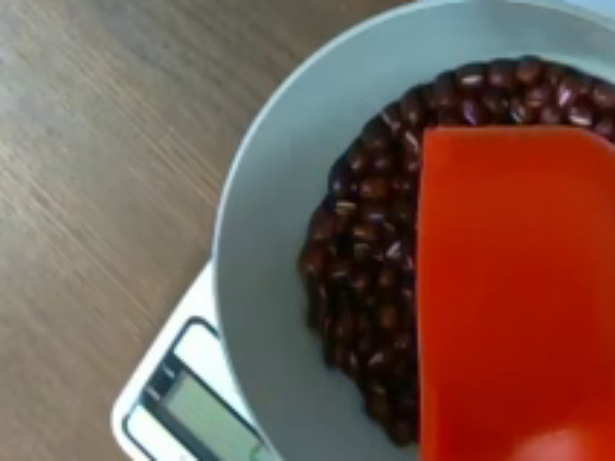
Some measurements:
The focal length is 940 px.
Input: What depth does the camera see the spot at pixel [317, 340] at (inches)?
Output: 9.3 inches
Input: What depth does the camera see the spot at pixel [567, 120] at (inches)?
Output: 8.3 inches
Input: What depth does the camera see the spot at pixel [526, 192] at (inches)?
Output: 4.3 inches
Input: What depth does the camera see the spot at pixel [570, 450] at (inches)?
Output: 4.0 inches
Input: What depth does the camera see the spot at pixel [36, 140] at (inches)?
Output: 13.2 inches
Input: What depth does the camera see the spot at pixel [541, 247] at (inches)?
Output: 4.2 inches
